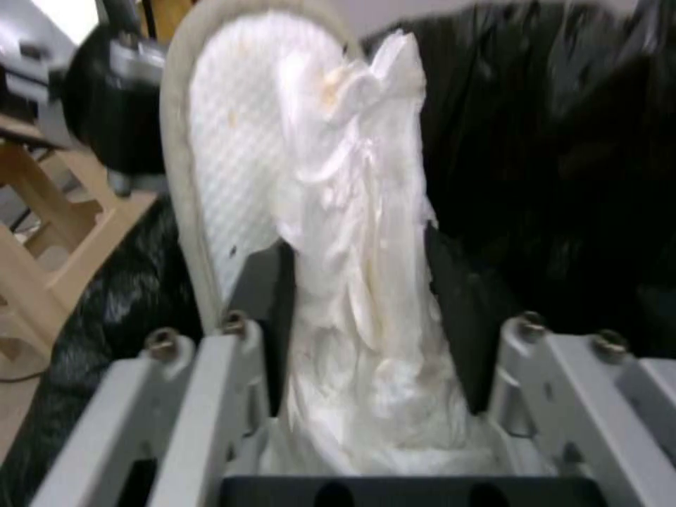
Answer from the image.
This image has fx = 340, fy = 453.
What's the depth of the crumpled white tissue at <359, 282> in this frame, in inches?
around 4.2 inches
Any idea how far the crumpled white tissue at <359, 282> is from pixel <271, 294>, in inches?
around 1.2 inches
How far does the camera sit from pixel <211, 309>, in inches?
around 5.2 inches
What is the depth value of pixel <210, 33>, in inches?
around 5.0 inches
